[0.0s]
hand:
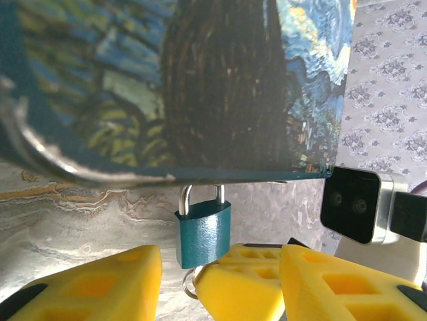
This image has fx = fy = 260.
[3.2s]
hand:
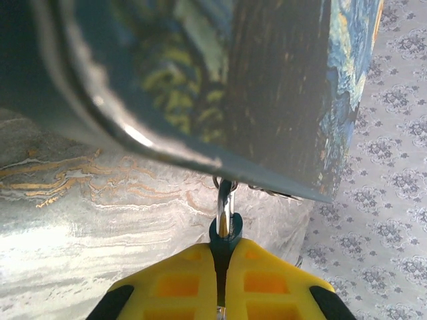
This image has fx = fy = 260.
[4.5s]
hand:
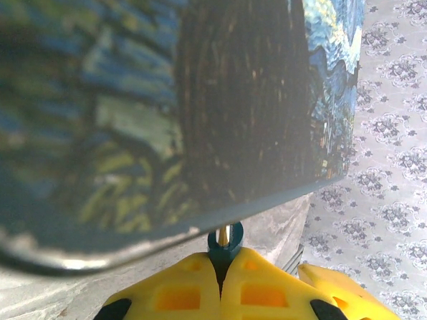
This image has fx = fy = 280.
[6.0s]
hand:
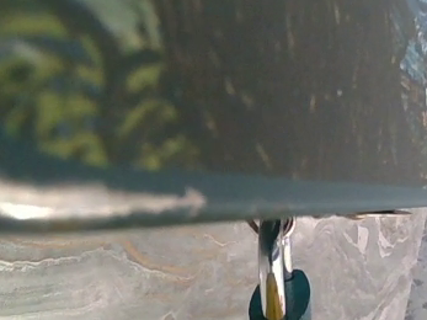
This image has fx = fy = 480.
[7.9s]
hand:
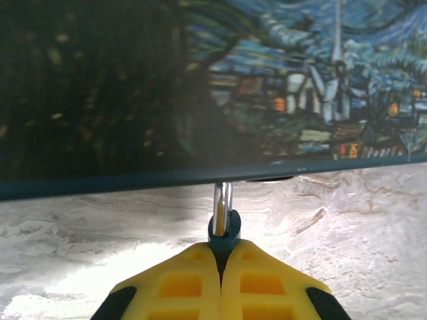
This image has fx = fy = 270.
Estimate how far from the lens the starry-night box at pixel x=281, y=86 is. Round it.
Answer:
The starry-night box at pixel x=281, y=86 sits about 5 centimetres away.
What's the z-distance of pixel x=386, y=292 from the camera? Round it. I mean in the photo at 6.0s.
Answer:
47 centimetres from the camera.
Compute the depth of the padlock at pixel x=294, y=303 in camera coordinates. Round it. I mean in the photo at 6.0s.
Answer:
Looks like 9 centimetres.
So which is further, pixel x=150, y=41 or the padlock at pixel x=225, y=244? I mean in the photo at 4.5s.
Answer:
The farther one is the padlock at pixel x=225, y=244.
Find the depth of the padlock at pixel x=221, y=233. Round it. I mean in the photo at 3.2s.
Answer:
The depth is 9 centimetres.
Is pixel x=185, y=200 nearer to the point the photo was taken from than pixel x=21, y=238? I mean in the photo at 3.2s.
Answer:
no
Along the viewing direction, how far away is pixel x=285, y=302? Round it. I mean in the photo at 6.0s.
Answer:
8 centimetres from the camera.
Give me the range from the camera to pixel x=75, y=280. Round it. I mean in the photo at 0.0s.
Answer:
I'd say 7 centimetres.
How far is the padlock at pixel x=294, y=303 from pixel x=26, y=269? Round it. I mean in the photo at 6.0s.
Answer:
My estimate is 9 centimetres.
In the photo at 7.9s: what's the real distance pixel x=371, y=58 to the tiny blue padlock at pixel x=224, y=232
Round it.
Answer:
Close to 6 centimetres.
